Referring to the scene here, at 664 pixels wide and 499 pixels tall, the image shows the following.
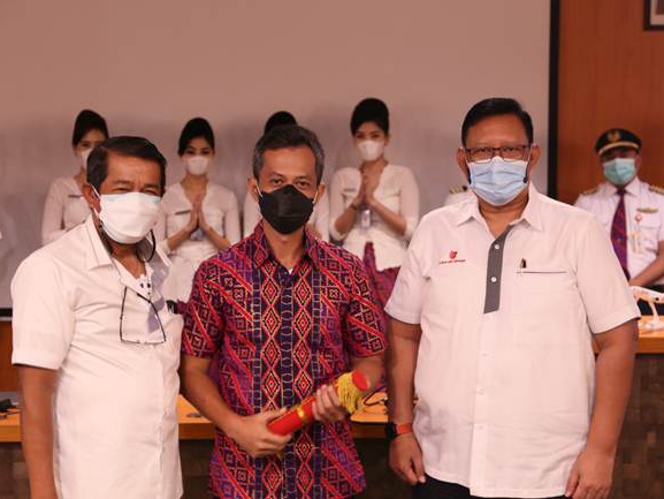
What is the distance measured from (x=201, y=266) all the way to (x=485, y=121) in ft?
2.31

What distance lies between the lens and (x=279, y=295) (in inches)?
72.1

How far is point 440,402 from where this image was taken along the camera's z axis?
1938 millimetres

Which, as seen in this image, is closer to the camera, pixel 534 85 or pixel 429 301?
pixel 429 301

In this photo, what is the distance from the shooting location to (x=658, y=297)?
3.39 m

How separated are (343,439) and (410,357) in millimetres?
286

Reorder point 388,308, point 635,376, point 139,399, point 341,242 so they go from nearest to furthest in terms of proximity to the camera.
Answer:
point 139,399 < point 388,308 < point 635,376 < point 341,242

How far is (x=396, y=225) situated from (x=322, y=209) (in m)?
0.41

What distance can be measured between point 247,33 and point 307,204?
3.66 meters

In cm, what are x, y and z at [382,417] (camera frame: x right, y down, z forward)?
(14, 46, 239)

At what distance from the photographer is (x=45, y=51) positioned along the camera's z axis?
17.0 feet

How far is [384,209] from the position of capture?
179 inches

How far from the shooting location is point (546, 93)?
531 cm

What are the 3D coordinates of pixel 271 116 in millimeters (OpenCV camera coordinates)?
(-351, -762, 5034)

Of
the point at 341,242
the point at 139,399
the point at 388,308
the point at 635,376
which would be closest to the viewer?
the point at 139,399

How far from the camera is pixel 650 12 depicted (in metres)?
5.25

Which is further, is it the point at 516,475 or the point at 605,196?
the point at 605,196

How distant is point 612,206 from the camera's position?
4919 millimetres

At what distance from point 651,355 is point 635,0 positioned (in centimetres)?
302

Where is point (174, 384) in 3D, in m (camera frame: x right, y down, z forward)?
(-0.33, 0.28, 1.84)

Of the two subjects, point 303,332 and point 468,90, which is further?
point 468,90

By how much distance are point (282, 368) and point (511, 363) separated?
49 centimetres

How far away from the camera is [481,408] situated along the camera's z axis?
1.90 meters
